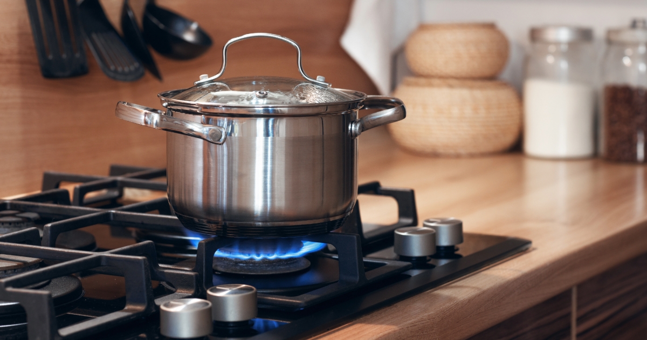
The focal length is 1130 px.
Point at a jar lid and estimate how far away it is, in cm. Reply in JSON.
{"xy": [561, 33], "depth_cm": 169.7}
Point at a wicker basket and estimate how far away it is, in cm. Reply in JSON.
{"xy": [457, 116], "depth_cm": 174.2}
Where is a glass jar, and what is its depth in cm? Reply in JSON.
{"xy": [559, 93], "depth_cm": 172.1}
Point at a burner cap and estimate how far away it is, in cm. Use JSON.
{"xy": [260, 265], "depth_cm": 103.6}
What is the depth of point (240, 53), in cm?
164.1
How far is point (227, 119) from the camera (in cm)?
97.8
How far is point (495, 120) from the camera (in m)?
1.751
